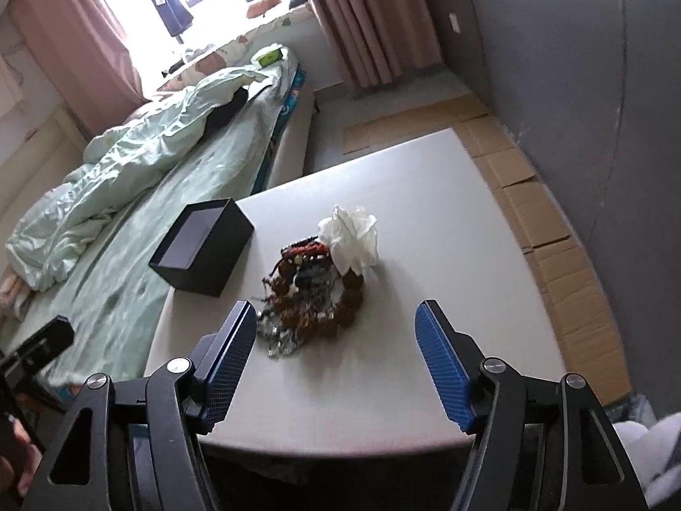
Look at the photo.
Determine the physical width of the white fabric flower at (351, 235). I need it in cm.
I'd estimate 5cm.
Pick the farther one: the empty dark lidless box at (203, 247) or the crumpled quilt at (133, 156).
The crumpled quilt, I'd say.
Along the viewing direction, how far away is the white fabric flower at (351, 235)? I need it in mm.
252mm from the camera.
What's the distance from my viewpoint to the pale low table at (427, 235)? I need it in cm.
Looks like 28cm.
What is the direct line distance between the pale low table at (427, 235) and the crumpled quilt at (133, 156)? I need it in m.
It comes to 0.90m.
